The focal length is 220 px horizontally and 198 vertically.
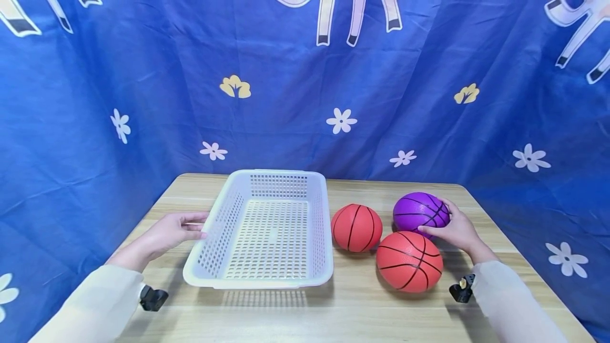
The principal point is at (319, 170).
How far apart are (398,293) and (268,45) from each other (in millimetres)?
653

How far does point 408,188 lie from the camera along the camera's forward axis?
814 mm

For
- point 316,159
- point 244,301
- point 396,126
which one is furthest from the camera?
point 316,159

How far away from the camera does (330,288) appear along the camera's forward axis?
18.99 inches

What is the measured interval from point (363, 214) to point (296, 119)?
1.100 ft

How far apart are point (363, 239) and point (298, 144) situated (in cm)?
35.6

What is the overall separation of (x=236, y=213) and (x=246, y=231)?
5.8 cm

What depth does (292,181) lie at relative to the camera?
66.0 centimetres

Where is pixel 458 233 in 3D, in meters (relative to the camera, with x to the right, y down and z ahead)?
(0.292, 0.146, 0.471)

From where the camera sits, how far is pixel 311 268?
0.508 meters

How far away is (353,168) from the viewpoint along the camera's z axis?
0.770 m

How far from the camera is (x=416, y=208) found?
0.552 metres

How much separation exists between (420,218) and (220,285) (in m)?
0.452

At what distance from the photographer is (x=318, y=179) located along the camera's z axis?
635 mm

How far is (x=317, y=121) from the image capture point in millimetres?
643

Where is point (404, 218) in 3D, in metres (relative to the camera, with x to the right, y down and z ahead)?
(0.217, 0.134, 0.569)

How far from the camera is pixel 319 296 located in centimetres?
46.4

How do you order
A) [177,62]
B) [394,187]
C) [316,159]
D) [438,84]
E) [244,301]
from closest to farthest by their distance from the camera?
[244,301] < [177,62] < [438,84] < [316,159] < [394,187]

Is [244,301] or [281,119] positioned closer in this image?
[244,301]

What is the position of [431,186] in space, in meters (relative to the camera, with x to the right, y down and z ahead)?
(0.417, 0.065, 0.836)

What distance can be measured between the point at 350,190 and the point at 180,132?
1.819 feet

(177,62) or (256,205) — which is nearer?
(177,62)

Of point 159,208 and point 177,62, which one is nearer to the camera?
point 177,62
